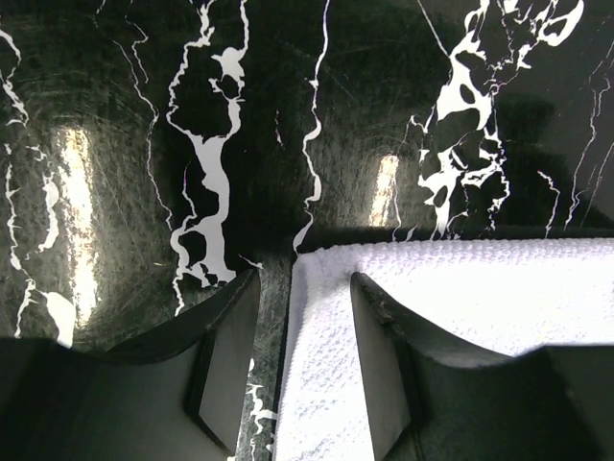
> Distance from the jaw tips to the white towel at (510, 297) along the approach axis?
1.1 centimetres
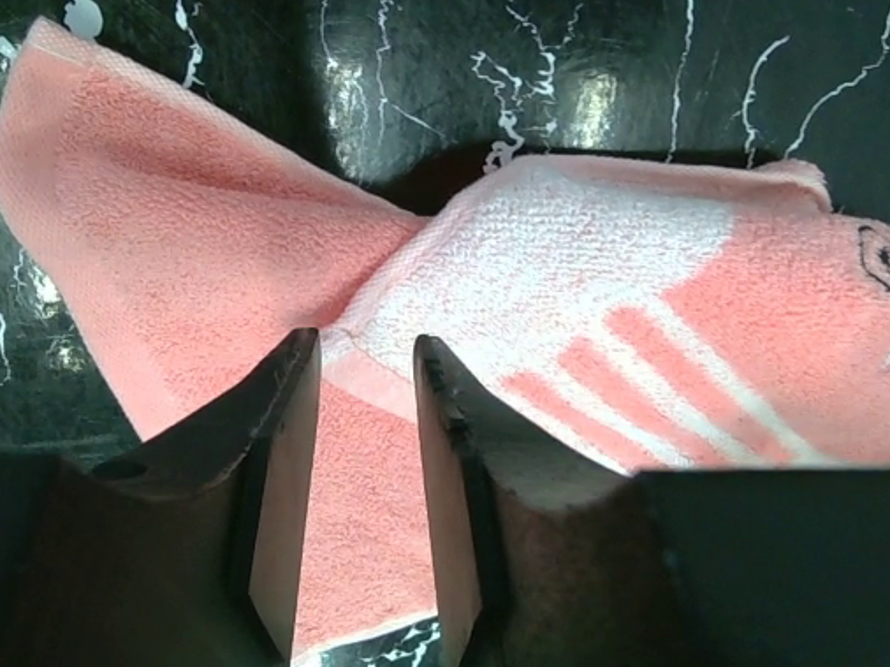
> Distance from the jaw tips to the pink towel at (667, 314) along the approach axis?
3.0 centimetres
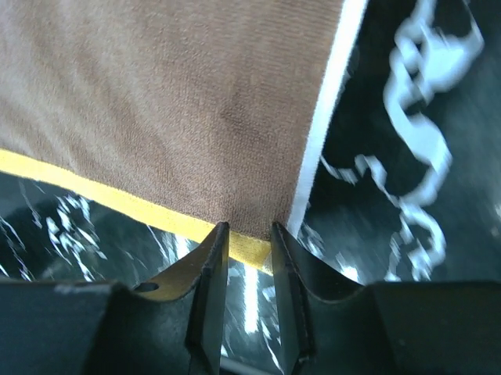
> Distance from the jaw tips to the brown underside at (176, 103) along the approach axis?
4.1 centimetres
